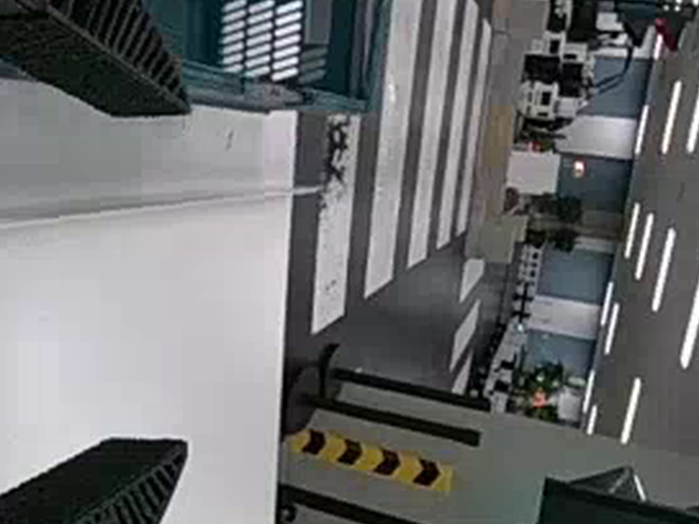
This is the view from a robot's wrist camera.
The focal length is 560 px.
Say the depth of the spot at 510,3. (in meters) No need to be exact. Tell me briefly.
The depth is 5.9 m.

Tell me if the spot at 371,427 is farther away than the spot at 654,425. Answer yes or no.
No

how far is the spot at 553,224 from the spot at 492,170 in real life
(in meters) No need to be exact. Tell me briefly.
That's roughly 7.7 m.

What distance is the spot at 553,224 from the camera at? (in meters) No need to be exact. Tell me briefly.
13.8 m from the camera.

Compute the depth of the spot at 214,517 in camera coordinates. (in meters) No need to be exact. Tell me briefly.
0.7 m from the camera.

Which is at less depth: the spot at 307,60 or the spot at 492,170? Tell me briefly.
Pretty sure it's the spot at 307,60.

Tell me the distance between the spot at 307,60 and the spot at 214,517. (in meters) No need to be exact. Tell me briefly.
Looks like 0.5 m.

